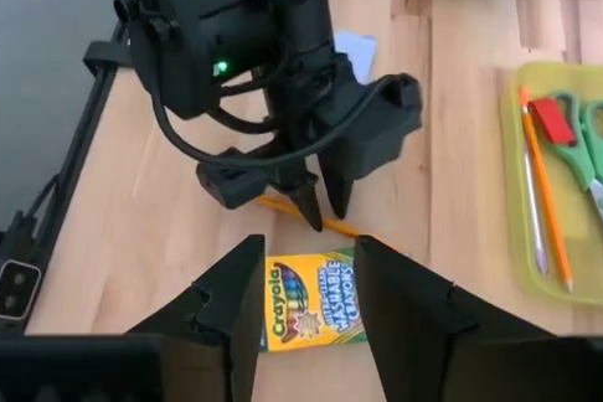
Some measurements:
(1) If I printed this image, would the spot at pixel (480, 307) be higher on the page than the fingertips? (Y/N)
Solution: N
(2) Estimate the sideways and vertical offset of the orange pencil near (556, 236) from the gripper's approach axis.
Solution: 22.9 centimetres to the right, 10.9 centimetres down
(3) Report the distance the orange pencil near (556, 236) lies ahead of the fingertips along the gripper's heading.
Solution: 20.8 centimetres
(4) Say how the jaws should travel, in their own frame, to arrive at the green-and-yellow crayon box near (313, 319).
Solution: 1.8 centimetres to the right, 15.7 centimetres down, 16.1 centimetres forward
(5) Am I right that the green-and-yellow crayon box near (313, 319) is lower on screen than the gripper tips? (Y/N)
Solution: Y
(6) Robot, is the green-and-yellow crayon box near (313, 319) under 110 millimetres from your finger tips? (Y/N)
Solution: N
